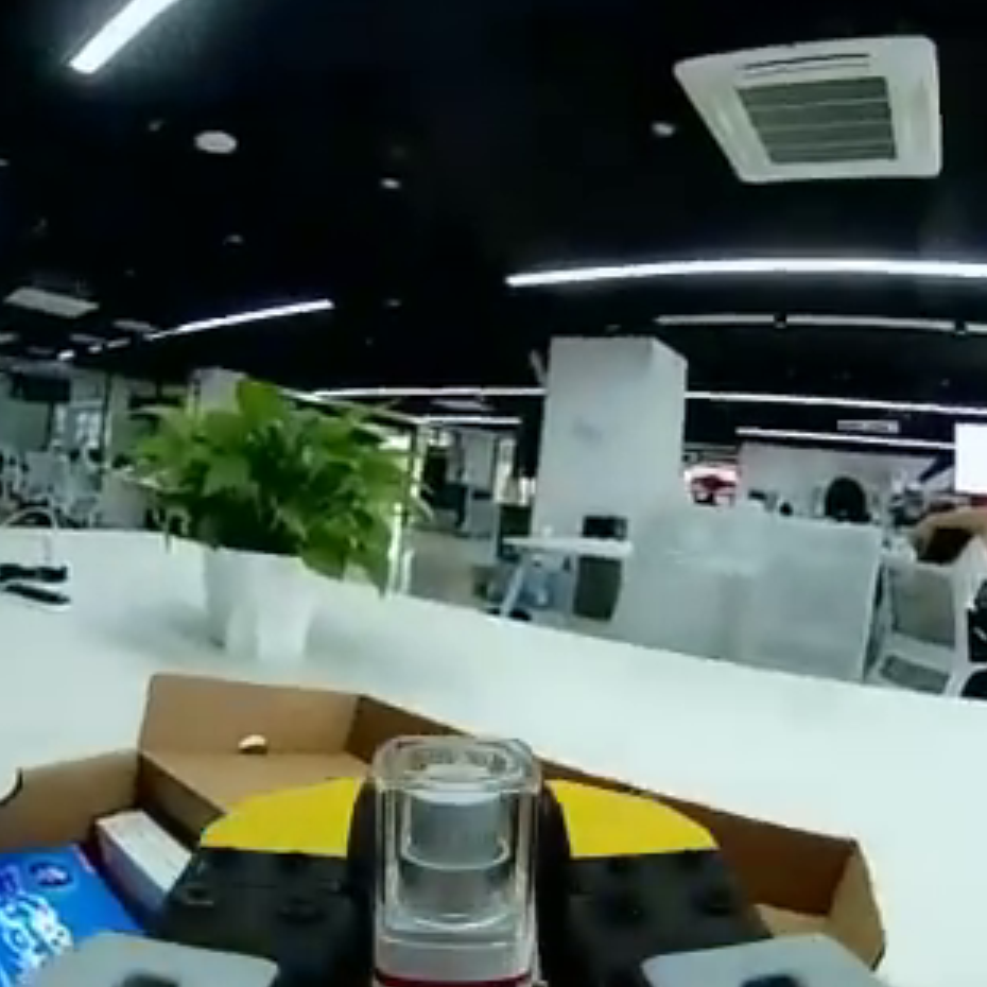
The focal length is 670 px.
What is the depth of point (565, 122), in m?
2.544
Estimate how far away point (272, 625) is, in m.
0.788
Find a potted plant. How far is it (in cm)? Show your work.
Location: (284, 485)
Opposite edges: (203, 543), (396, 452)
Span in pixels = √((396 − 203)² + (543 − 452)²) = 213 px
True span ≈ 25.9 cm
Distance = focal length × true span / span in pixels = 670 × 25.9 / 213 = 81.5 cm
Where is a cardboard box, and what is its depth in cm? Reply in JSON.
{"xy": [221, 743], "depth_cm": 31.2}
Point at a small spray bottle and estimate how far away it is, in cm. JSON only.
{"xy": [453, 915], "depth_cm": 8.9}
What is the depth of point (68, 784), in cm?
23.8
